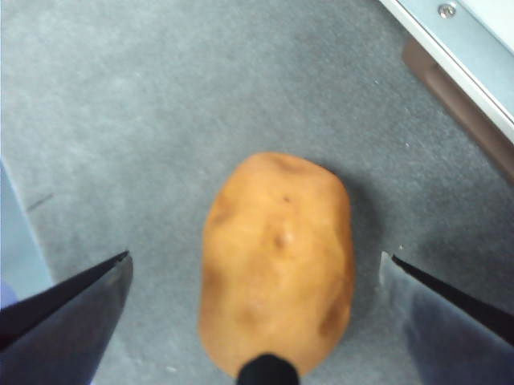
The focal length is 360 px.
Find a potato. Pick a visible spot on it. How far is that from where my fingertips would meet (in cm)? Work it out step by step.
Where the fingertips would meet: at (263, 261), depth ≈ 13.4 cm
Potato: at (279, 274), depth ≈ 12.6 cm
Forward = object depth - fingertip depth = 12.6 - 13.4 = -0.8 cm
Right of the fingertips ≈ 0.6 cm
Down from the fingertips ≈ 0.3 cm
Straight-line distance = sqrt(forward^2 + right^2 + down^2) = sqrt((-0.8)^2 + 0.6^2 + 0.3^2) = 1.0 cm
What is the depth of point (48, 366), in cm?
8.4
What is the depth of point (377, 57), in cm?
19.1
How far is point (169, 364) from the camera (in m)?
0.183
